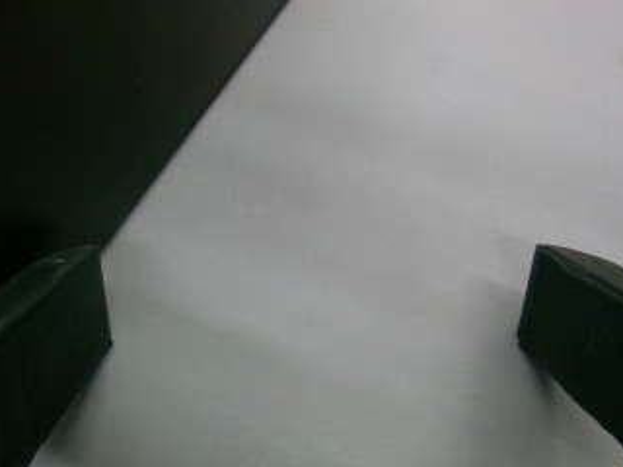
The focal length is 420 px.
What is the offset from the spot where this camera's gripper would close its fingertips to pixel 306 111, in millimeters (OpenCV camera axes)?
(-1, -45, 20)

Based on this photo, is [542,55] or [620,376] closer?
[620,376]

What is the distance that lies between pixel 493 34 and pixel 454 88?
3.2 centimetres

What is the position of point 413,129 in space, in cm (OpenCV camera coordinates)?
(3.1, -3.2, 13.2)

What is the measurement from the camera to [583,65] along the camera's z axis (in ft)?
0.489

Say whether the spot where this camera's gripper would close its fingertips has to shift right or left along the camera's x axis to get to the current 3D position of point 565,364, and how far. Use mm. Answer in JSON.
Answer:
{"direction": "right", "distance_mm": 47}

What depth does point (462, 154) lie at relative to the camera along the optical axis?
0.128m

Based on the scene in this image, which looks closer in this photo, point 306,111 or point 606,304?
point 606,304

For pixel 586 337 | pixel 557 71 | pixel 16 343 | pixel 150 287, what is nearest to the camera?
pixel 16 343

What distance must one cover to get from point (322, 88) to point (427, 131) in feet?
0.118

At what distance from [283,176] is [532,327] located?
2.83 inches

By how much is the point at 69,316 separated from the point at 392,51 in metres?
0.130

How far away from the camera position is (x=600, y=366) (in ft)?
0.245

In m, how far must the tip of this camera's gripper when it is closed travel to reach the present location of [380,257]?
0.018

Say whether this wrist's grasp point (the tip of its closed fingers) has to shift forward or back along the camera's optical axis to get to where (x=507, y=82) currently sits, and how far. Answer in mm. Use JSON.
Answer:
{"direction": "forward", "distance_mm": 30}

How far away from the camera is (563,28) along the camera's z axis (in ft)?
0.516

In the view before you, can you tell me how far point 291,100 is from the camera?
0.135m

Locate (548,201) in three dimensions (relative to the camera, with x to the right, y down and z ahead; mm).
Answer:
(65, -9, 122)

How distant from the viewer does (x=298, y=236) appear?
11.4cm

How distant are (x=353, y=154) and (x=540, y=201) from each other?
0.174 feet

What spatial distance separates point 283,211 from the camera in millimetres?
117

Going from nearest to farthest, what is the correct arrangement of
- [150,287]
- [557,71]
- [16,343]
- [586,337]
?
[16,343] < [586,337] < [150,287] < [557,71]

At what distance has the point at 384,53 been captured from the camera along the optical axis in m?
0.147

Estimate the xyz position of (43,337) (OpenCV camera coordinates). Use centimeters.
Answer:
(-4.0, 1.6, 6.0)

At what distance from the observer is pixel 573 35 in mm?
156

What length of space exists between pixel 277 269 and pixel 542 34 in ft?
0.422

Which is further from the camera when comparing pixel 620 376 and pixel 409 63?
pixel 409 63
